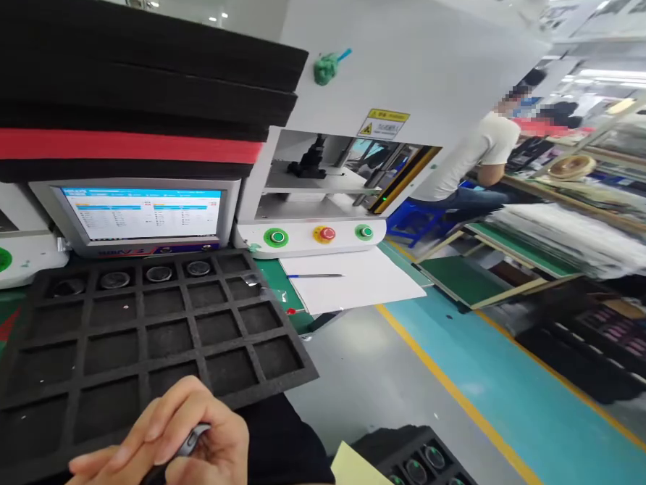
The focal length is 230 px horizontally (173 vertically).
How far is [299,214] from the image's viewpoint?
598 mm

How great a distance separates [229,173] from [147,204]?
0.476 ft

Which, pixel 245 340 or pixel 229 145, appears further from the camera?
pixel 245 340

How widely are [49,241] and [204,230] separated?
25.5cm

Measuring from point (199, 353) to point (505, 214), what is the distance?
5.499 ft

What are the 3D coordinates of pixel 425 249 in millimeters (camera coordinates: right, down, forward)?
(741, 77, 2129)

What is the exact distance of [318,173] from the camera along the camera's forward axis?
58.9cm

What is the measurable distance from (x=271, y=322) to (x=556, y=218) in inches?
67.88

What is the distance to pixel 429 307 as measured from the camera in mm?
1524

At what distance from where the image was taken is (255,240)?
1.542ft

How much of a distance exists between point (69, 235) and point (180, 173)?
0.771ft

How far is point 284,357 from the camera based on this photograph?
0.341 m

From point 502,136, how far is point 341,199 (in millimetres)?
1082

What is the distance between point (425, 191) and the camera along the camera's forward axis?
162.4cm

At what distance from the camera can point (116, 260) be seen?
0.340 meters

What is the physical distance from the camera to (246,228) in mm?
469

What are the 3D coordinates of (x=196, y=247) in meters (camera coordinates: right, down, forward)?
(-0.256, 0.015, 0.424)

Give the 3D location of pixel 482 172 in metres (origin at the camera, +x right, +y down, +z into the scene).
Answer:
(0.823, -0.509, 1.590)

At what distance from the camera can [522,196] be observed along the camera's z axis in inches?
92.93
